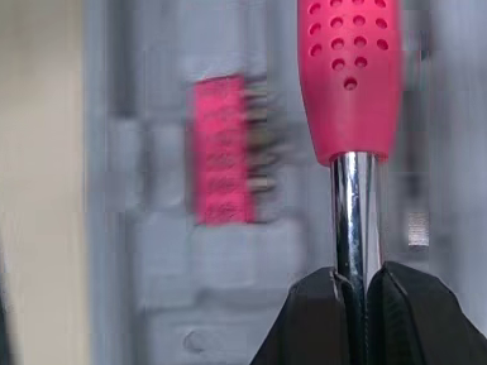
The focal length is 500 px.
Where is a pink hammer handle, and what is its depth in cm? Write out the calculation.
Pixel: (351, 58)
Opposite edges: (297, 47), (401, 47)
Size in pixels = 401 - 297 = 104 px
Real size ≈ 2.2 cm
Distance from the camera = focal length * real size / size in pixels = 500 * 2.2 / 104 = 10.6 cm
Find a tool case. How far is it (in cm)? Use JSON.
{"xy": [190, 288], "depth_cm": 17.0}
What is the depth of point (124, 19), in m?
0.18
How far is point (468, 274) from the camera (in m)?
0.15
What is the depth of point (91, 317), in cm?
16.4
